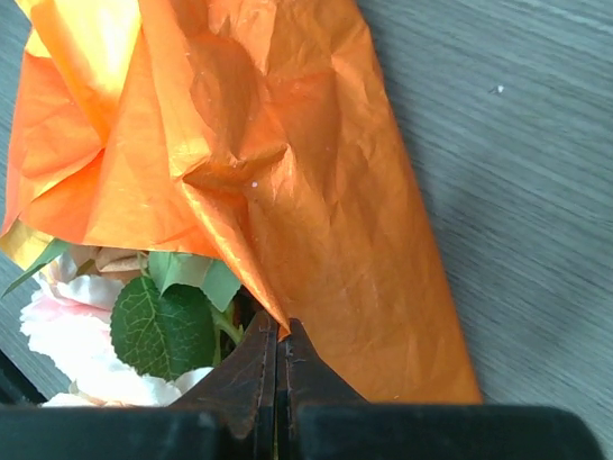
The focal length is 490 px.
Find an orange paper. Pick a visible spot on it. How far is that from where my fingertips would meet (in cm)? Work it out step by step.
Where the fingertips would meet: pixel (277, 327), depth ≈ 14.9 cm
Orange paper: pixel (207, 143), depth ≈ 13.8 cm
Ahead = object depth − fingertip depth = 13.8 − 14.9 = -1.1 cm
Right of the fingertips ≈ -2.0 cm
Down from the fingertips ≈ -5.3 cm
Total distance = √(ahead² + right² + down²) = √((-1.1)² + (-2.0)² + (-5.3)²) = 5.8 cm
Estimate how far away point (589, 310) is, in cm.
17.0
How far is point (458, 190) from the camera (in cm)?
18.5
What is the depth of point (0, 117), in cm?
32.1
